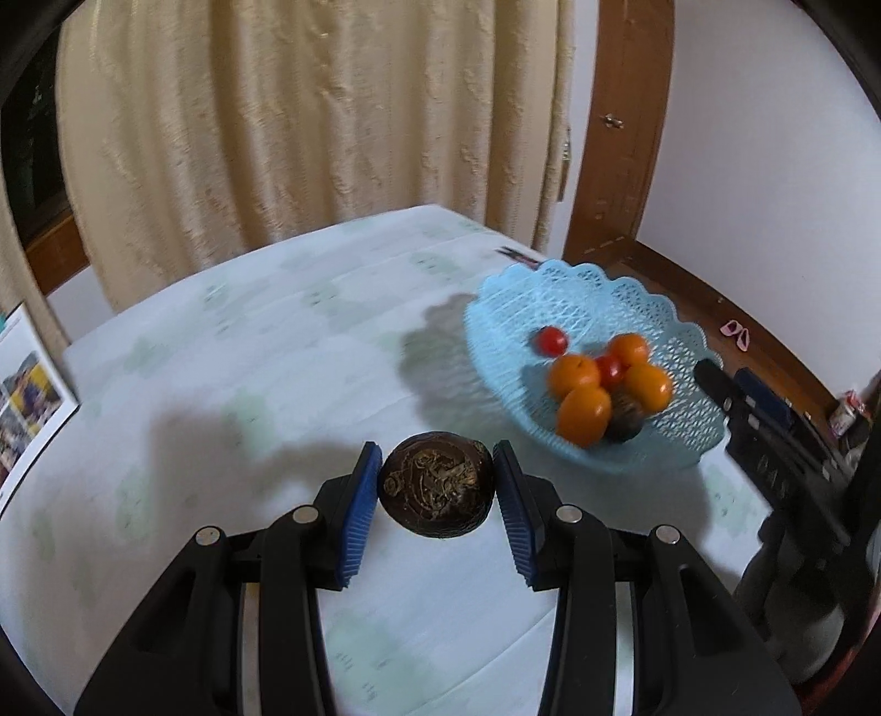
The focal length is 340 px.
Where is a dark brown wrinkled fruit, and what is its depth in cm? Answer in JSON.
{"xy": [435, 488], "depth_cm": 10.2}
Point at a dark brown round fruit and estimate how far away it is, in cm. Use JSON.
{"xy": [628, 416], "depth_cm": 20.4}
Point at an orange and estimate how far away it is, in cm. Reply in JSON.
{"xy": [585, 411], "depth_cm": 19.1}
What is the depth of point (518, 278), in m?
0.279
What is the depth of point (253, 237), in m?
0.560
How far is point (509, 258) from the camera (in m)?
0.407
